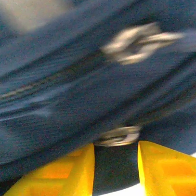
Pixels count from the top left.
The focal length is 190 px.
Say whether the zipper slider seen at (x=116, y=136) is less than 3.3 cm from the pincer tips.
yes
